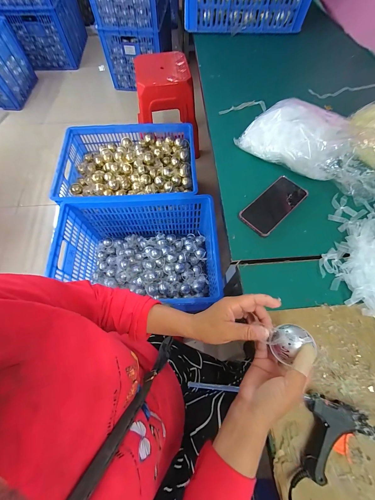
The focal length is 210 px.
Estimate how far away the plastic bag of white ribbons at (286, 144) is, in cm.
51.7
